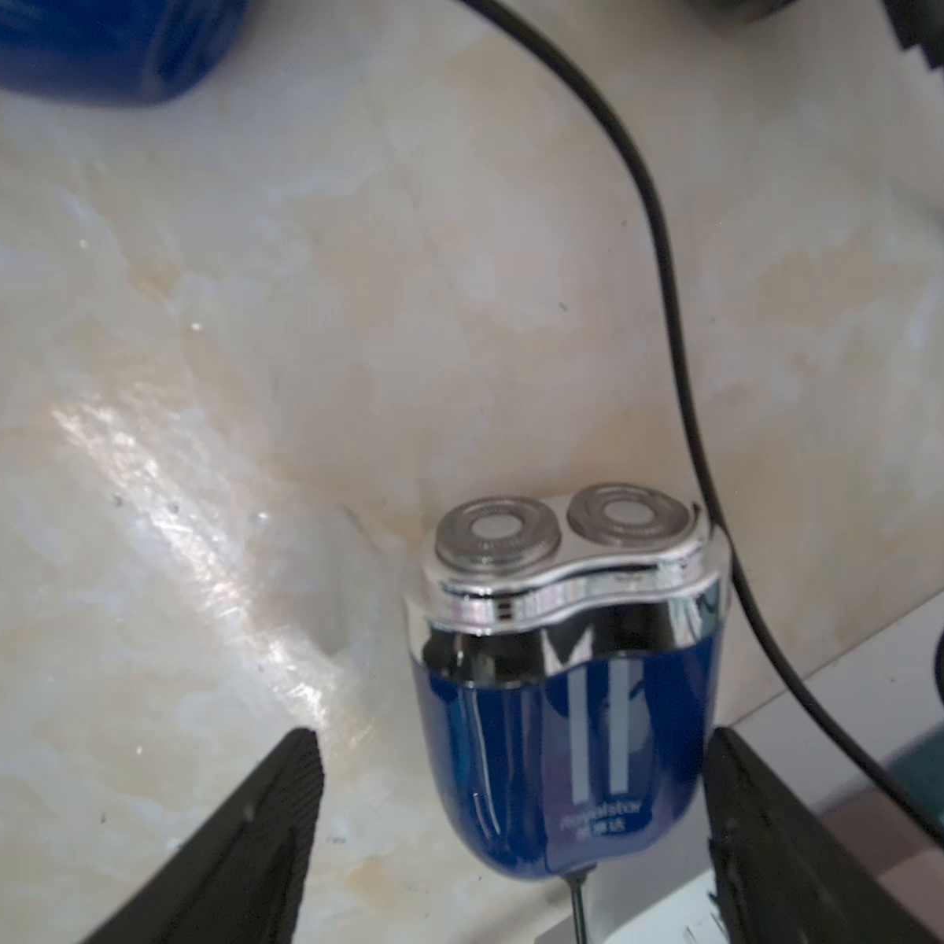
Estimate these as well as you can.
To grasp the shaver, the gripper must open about 4.8 centimetres.
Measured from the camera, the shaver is 8.0 centimetres away.
